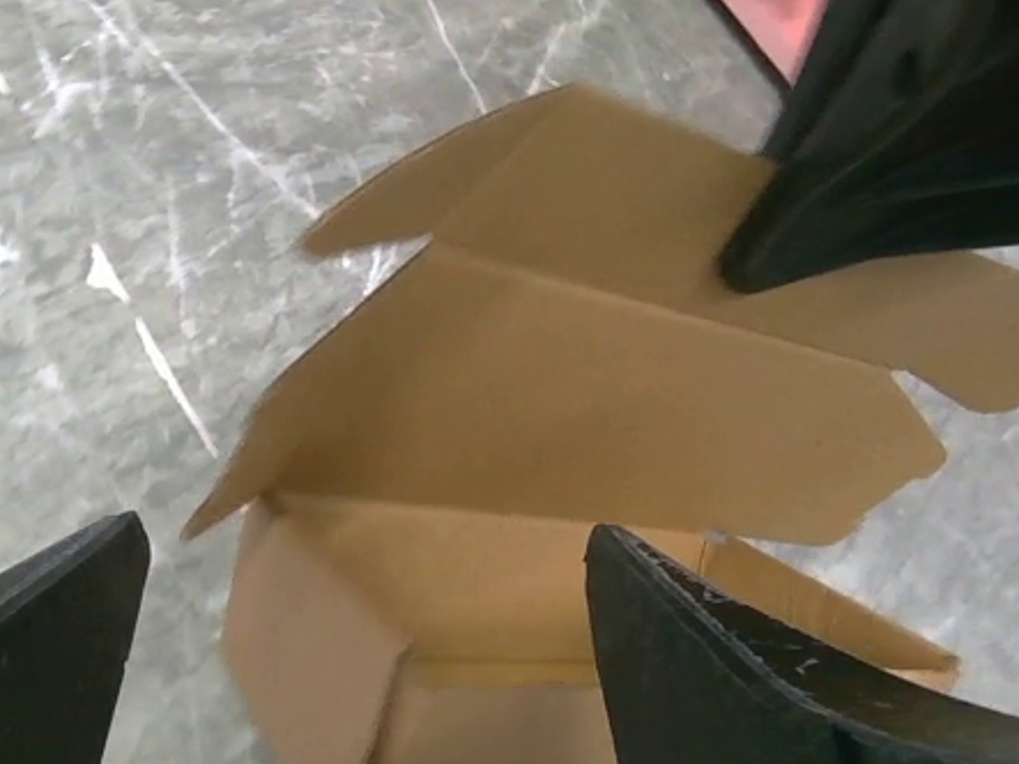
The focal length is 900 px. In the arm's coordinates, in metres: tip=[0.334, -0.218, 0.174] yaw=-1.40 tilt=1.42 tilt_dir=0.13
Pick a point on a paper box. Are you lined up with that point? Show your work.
Paper box: at (562, 373)
Where the gripper would land if lowered vertically: (289, 661)
Gap right in the image: about 0.060 m
Gap up in the image: about 0.071 m
Image right, in the arm's axes = (cos(yaw), sin(yaw)) = (cos(-1.40), sin(-1.40)) = (0.170, -0.985)
Image up, in the arm's axes = (-sin(yaw), cos(yaw)) = (0.985, 0.170)
Move = gap right * image right + gap up * image up = 0.060 * (0.170, -0.985) + 0.071 * (0.985, 0.170) = (0.080, -0.047) m
Target = tip + move = (0.334, -0.218) + (0.080, -0.047) = (0.414, -0.265) m
Distance to move = sqrt(0.080^2 + (-0.047)^2) = 0.093 m
Lined up (within 0.02 m)? 0.093 >= 0.02, so no
